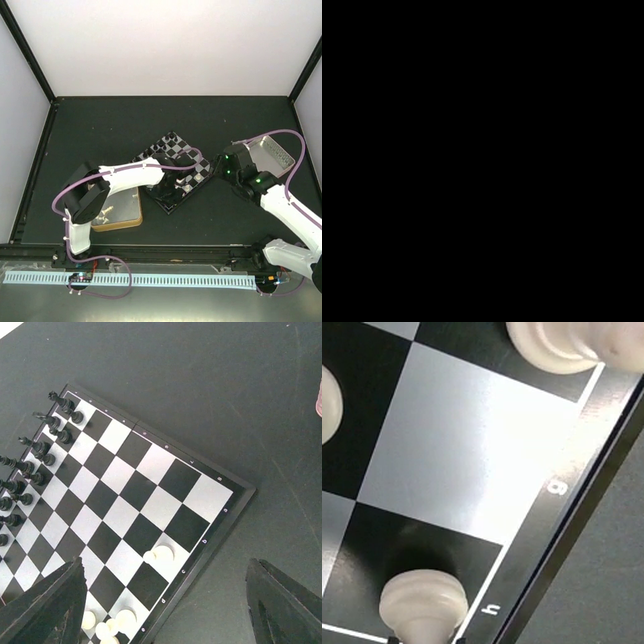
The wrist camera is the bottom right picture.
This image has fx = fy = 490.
Operator: depth of pixel (444,391)
[centimeters]
Robot: Approximately 8.6 cm
Operator: does the white rook at (424,611) sit further than 6 cm away from the lens
Robot: Yes
Operator: depth of pixel (548,495)
[centimeters]
Robot: Approximately 9.8 cm
Operator: Kindly provide the distance between pixel (434,477) and the white rook at (424,611). [centimeters]
Robot: Approximately 2.6 cm
Operator: How far away does pixel (577,633) sit from the point where this was shot (centimeters)?
Robot: Approximately 13.7 cm
Operator: If you measured straight from pixel (548,495) to pixel (444,391) with a ruler, what would you get (centimeters)?
Robot: Approximately 3.0 cm
Operator: From the camera, how far is pixel (440,380) (centimeters)?
Robot: Approximately 8.5 cm
Operator: For this image, determine the depth of pixel (594,461). [centimeters]
Robot: Approximately 9.7 cm
